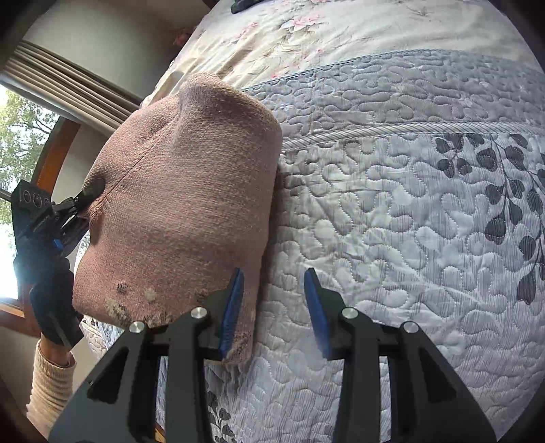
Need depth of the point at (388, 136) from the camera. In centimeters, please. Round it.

19 centimeters

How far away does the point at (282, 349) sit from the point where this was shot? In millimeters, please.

173 millimeters

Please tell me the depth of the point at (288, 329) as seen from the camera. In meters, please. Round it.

0.18 meters

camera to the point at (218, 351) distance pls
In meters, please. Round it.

0.06 meters

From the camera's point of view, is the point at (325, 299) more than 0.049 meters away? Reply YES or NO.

YES

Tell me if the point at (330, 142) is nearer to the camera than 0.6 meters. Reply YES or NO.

YES

